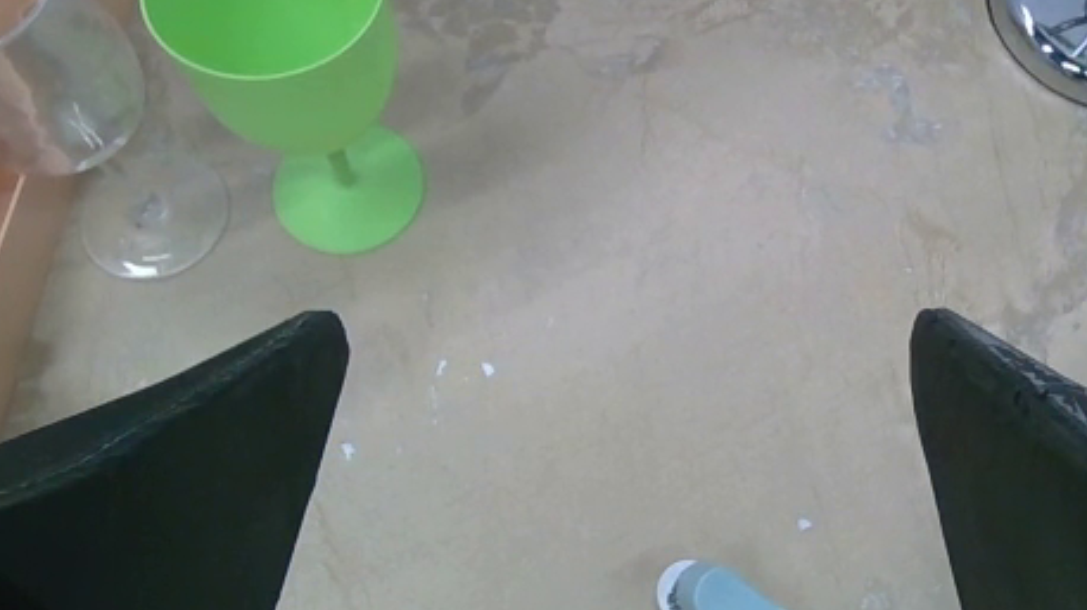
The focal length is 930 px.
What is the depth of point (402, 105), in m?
0.50
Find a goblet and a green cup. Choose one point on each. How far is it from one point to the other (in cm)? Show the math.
Goblet: at (24, 74), depth ≈ 30.1 cm
Green cup: at (267, 1), depth ≈ 37.4 cm
Difference in the image plane ≈ 6.1 cm
Depth difference = 37.4 - 30.1 = 7.3 cm
Total distance = √(difference in the image plane² + depth difference²) = √(6.1² + 7.3²) = 9.5 cm
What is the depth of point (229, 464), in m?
0.11
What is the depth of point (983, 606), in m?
0.12
